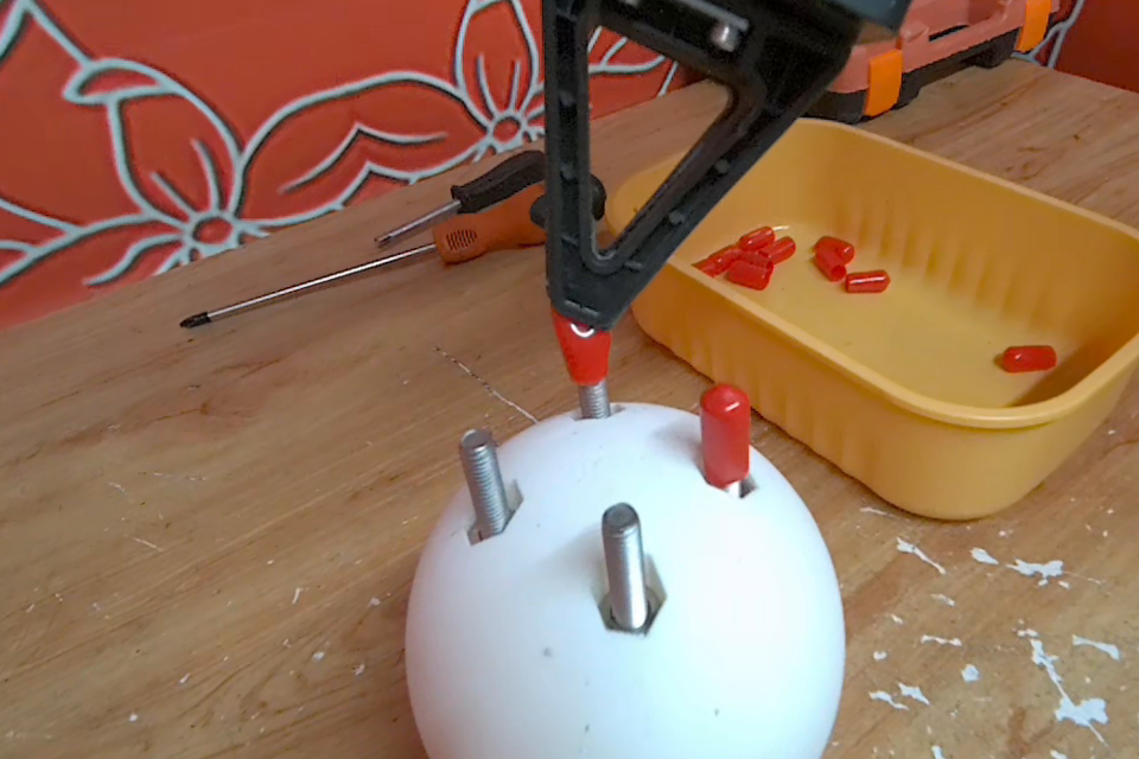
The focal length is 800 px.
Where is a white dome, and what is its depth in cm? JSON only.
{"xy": [622, 659], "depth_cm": 17.3}
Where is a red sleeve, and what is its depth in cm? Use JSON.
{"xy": [723, 437], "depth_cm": 19.0}
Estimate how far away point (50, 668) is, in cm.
29.9
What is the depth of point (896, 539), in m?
0.32
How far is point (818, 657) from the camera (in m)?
0.19
